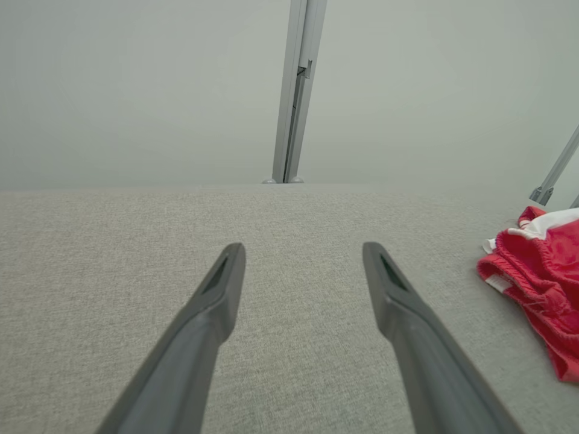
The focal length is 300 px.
the point at (254, 180) or the point at (557, 261) in front	The point at (557, 261)
camera depth of the point at (162, 168)	23.7 inches
the point at (466, 295) distance from the point at (254, 180)	20.2 inches
camera depth of the point at (504, 64)	26.5 inches
farther from lens, the point at (466, 295) or the point at (114, 331)	The point at (466, 295)
Distance (the point at (504, 64), the point at (162, 168))	32.6 inches
distance camera to the point at (201, 317)	3.0 inches
